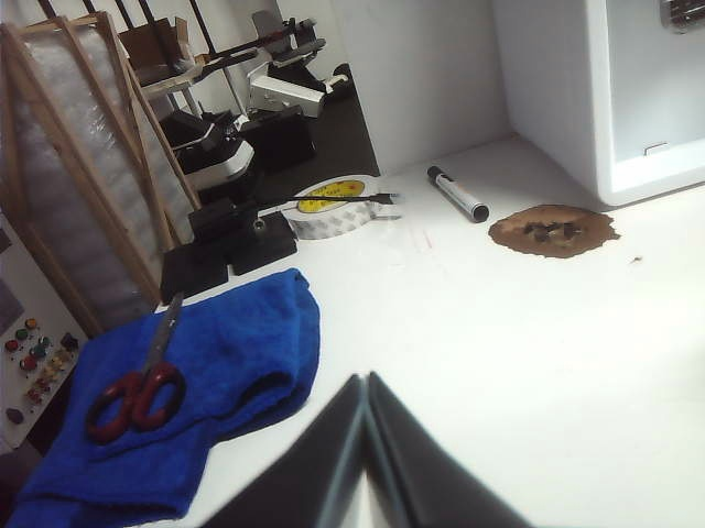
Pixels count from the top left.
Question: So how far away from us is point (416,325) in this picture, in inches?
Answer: It's roughly 15.4 in from the lens.

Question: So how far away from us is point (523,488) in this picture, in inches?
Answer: It's roughly 10.1 in from the lens.

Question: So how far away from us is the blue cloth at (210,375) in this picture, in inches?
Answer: It's roughly 15.1 in from the lens.

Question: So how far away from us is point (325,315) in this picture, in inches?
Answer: It's roughly 17.5 in from the lens.

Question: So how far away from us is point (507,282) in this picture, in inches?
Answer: It's roughly 15.8 in from the lens.

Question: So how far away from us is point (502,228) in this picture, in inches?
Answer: It's roughly 18.6 in from the lens.

